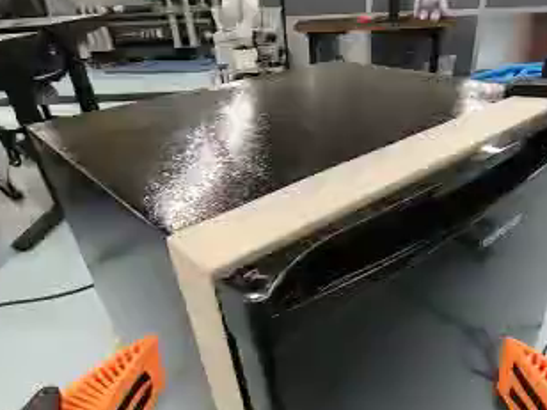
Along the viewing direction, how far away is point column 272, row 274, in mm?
211 millimetres
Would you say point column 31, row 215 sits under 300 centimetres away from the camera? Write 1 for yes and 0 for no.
1
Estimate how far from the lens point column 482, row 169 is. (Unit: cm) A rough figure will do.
31 centimetres
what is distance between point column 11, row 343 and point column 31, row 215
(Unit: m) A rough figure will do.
0.99 metres
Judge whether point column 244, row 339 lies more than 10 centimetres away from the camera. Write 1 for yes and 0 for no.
1
